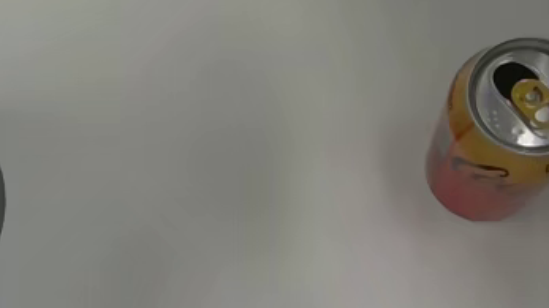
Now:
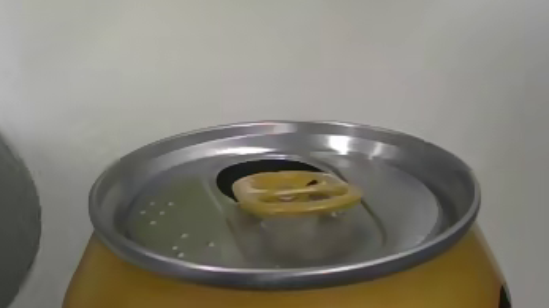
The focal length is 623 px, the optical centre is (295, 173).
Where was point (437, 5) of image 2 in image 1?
out of view
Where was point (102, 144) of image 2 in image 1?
[25, 77]
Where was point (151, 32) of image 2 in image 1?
out of view
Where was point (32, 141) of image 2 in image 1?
out of view
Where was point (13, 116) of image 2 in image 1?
out of view
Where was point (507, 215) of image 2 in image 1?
out of view
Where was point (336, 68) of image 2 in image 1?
out of view
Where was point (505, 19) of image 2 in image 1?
out of view
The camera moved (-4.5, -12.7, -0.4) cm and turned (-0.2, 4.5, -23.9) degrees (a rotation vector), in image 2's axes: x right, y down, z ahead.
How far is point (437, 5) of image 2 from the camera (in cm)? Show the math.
Same point in image 1: out of view, so can't triangulate
Depth by eye: about 47.4 cm
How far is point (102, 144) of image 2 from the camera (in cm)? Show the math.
Same point in image 1: (25, 77)
Lens distortion: small
With the camera's turn undone = (25, 77) rotated by (0.2, -4.5, 23.9) degrees = (32, -44)
Parallax in y = -44 - 144 = -188 px
Pixels from centre = -44 - 173 = -217 px
Depth = (focal length * move down - pixels from centre * move ahead) / parallax = (623 * (-12.7) - (-217) * (-0.4)) / (-188) = (-7912.1 - 86.8) / (-188) = -7998.9 / (-188) = 42.5 cm
